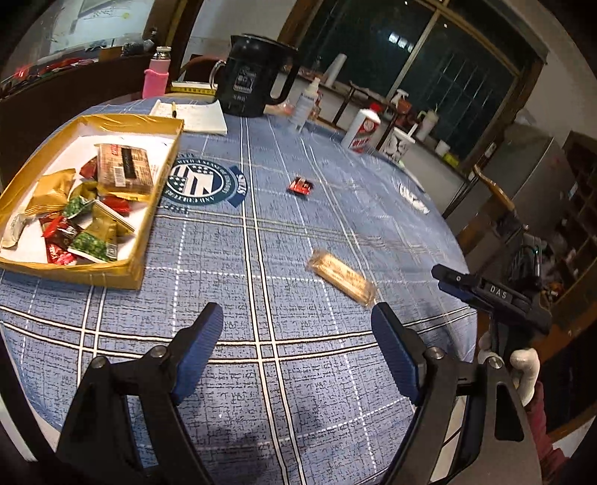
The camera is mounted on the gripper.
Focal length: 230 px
The blue checked tablecloth at [261, 261] has a depth from the camera of 24.3 cm.
In this image, the depth of the shallow gold-rimmed cardboard tray at [149, 223] is roughly 18.5 cm.
The estimated depth of the small red foil snack packet at [300, 185] from the camera is 36.4 cm.
Depth comparison of point [468, 224] and point [154, 228]: the farther is point [468, 224].
Between point [358, 169] and point [342, 415], the lens is nearest to point [342, 415].
In camera coordinates, point [248, 215] has a depth of 28.6 cm.
The camera is separated from point [441, 77] by 113.3 cm.
